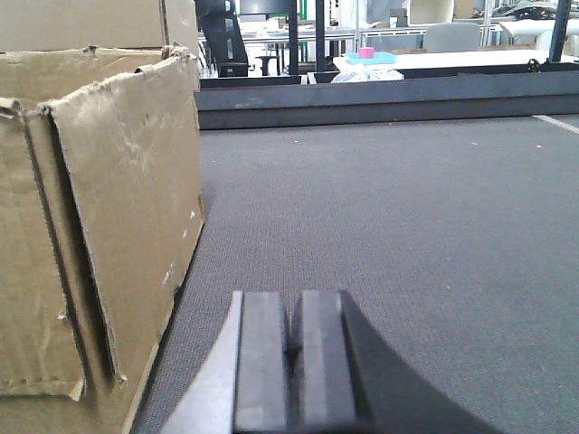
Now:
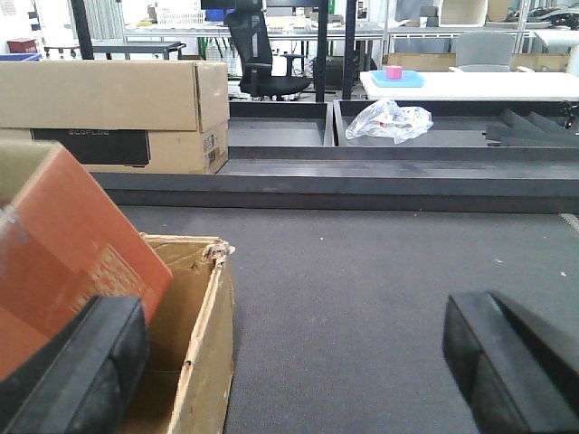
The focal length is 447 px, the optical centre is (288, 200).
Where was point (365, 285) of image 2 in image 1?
[341, 165]
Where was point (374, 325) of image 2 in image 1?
[351, 186]
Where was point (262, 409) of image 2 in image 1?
[235, 240]
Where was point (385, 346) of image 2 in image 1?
[362, 197]
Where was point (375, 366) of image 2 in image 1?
[352, 209]
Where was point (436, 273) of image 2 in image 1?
[412, 154]
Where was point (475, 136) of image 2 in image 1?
hidden
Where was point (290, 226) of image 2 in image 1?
[264, 137]
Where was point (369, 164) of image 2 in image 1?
hidden
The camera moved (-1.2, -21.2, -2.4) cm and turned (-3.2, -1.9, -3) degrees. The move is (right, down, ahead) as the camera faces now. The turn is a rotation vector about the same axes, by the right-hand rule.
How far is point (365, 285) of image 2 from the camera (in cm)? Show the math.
In image 1: (341, 165)
Lens distortion: small
Without the rotation = (341, 165) rotated by (3.2, 1.9, 3) degrees = (359, 143)
Shift in y = 143 - 285 = -142 px
Pixels from centre = 143 - 200 = -57 px
Depth = (focal length · move down - pixels from centre · move ahead) / shift = (447 · (-21.2) - (-57) · (-2.4)) / (-142) = (-9476.4 - 136.8) / (-142) = -9613.2 / (-142) = 67.7 cm
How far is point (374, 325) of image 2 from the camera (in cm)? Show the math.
In image 1: (351, 186)
Lens distortion: small
Without the rotation = (351, 186) rotated by (3.2, 1.9, 3) degrees = (368, 165)
Shift in y = 165 - 325 = -160 px
Pixels from centre = 165 - 200 = -35 px
Depth = (focal length · move down - pixels from centre · move ahead) / shift = (447 · (-21.2) - (-35) · (-2.4)) / (-160) = (-9476.4 - 84) / (-160) = -9560.4 / (-160) = 59.8 cm
